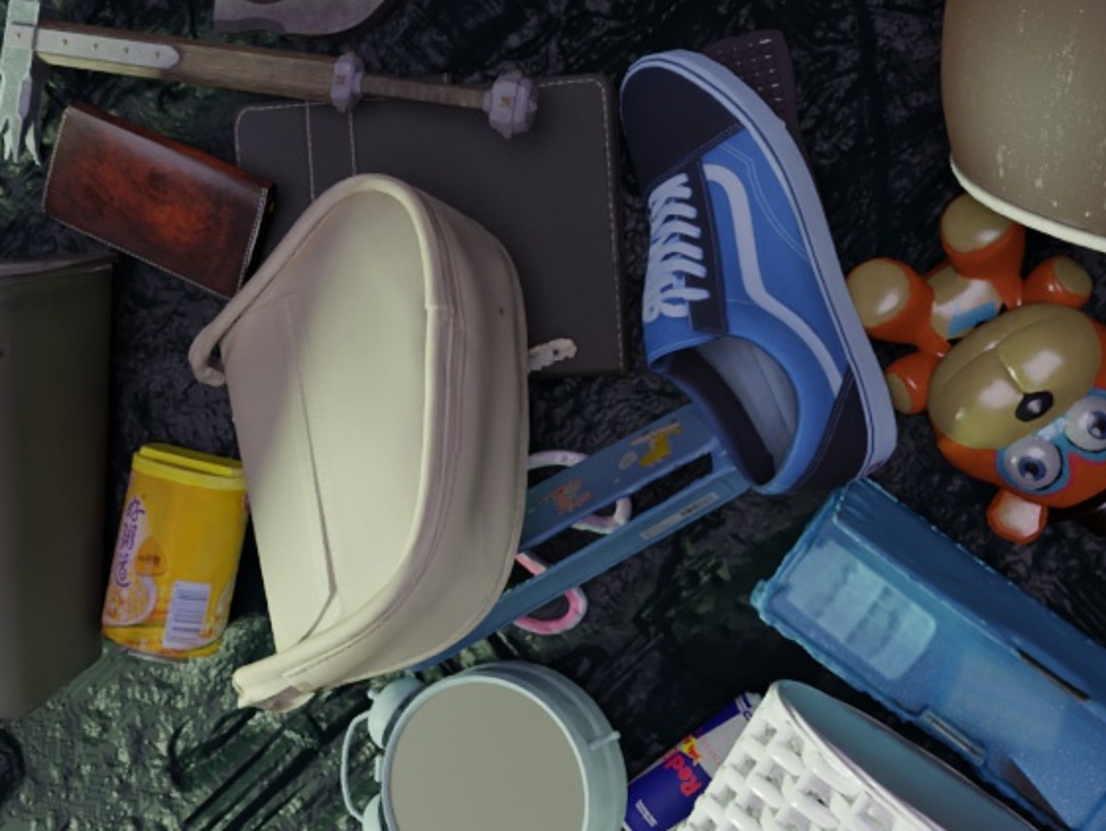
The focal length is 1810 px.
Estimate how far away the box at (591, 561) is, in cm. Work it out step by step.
Edges: (418, 662), (745, 478)
Actual span across the view ≈ 19.1 cm
Apparent span = sqrt((745 - 418)^2 + (662 - 478)^2) = 375 px
Depth = focal length * actual span / apparent span = 1810 * 19.1 / 375 = 92.2 cm
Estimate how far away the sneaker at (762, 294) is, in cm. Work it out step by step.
Edges: (653, 54), (807, 490)
Actual span across the view ≈ 22.6 cm
Apparent span = sqrt((807 - 653)^2 + (490 - 54)^2) = 462 px
Depth = focal length * actual span / apparent span = 1810 * 22.6 / 462 = 88.5 cm
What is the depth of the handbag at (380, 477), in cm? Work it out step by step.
Edges: (373, 176), (373, 678)
Actual span across the view ≈ 25.2 cm
Apparent span = 678 - 176 = 502 px
Depth = focal length * actual span / apparent span = 1810 * 25.2 / 502 = 90.9 cm
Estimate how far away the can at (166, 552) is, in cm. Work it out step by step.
Edges: (198, 451), (155, 657)
Actual span across the view ≈ 11.3 cm
Apparent span = sqrt((198 - 155)^2 + (657 - 451)^2) = 210 px
Depth = focal length * actual span / apparent span = 1810 * 11.3 / 210 = 97.4 cm
